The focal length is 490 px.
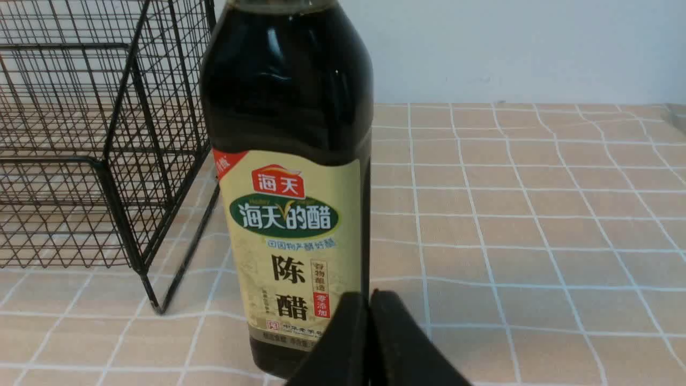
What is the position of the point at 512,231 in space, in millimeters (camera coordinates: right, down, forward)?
(128, 24, 390)

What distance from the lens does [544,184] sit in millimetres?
446

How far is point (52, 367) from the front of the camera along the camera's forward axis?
28.8 centimetres

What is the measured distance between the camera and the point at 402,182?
45.2cm

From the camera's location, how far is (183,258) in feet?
1.196

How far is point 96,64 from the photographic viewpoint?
0.579 m

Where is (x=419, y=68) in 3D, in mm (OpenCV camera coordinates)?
(78, -156, 570)

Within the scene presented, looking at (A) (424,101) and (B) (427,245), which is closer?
(B) (427,245)

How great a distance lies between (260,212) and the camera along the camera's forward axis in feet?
0.639

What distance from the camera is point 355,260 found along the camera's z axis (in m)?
0.210

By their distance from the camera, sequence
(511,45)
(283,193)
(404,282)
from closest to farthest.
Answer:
(283,193), (404,282), (511,45)

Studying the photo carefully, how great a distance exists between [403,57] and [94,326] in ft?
1.365

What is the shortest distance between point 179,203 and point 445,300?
20.3 cm

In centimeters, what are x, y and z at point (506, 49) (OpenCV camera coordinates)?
(17.3, -17.2, 55.2)

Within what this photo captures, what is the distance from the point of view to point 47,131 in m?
0.535

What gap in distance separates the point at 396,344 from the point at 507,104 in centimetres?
54.7

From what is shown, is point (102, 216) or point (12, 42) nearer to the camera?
point (102, 216)

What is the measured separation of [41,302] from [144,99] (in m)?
0.157

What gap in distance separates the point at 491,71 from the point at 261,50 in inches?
18.20

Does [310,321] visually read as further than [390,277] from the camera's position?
No

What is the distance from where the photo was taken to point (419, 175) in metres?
0.461

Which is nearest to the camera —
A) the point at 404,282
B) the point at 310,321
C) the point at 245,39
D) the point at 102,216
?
the point at 245,39

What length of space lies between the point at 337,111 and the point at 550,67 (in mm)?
473
